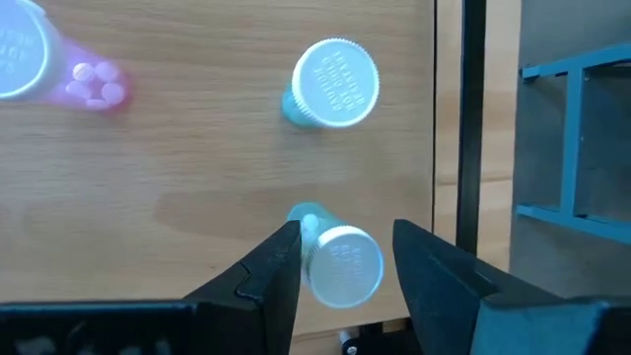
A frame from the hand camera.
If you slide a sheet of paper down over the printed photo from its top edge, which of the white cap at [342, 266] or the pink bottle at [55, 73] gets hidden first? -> The pink bottle
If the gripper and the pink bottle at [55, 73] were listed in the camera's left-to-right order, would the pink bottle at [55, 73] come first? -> Yes
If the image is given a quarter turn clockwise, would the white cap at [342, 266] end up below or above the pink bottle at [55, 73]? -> Below
